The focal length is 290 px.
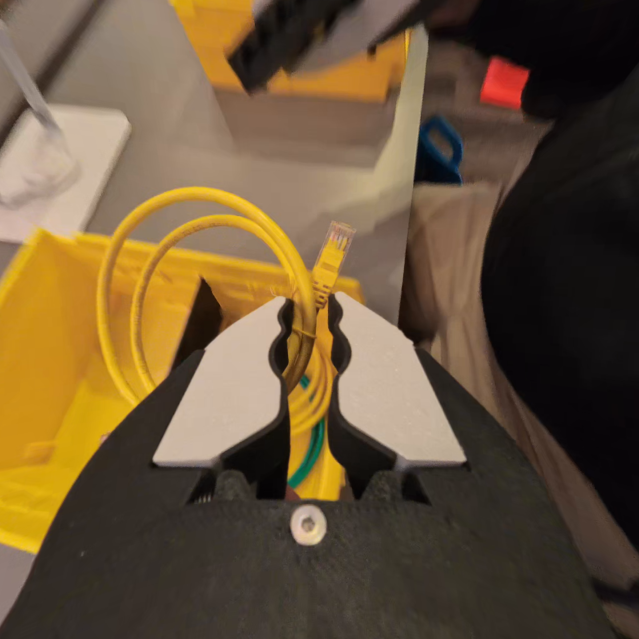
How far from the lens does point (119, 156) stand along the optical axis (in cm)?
40.6

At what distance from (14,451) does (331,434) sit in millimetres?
334

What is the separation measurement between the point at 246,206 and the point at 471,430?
123mm

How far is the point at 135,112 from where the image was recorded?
0.433 metres

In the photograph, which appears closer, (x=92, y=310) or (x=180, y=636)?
(x=180, y=636)

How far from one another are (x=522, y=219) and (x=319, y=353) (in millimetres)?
224

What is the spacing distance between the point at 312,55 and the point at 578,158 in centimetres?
21.4

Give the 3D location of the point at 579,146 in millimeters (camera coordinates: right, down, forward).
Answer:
(204, -135, 238)

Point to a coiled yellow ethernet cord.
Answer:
(209, 222)

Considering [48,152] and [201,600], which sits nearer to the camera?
[201,600]

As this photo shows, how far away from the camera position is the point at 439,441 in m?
0.067

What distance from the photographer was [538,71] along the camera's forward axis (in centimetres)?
30.7

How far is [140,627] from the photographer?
0.038 meters

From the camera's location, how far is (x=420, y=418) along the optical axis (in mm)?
72

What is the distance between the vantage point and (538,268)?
250 millimetres

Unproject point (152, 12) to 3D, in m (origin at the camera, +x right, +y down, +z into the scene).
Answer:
(-0.292, -0.535, 0.508)

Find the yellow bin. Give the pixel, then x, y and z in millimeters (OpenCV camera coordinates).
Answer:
[18, 369], at (-259, 43, 243)

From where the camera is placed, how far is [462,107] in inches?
54.29

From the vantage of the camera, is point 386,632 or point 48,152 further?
point 48,152
